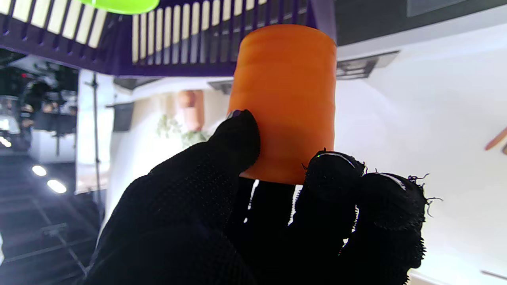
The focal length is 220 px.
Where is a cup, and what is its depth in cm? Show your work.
Pixel: (285, 94)
Edges: (279, 183), (284, 24)
Apparent size = sqrt((284 - 279)**2 + (183 - 24)**2) = 159 px
Real size ~ 8.9 cm
Depth = focal length * real size / apparent size = 220 * 8.9 / 159 = 12.3 cm
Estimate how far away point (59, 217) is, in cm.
365.8
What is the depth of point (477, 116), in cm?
32.2
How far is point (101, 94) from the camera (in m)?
1.525
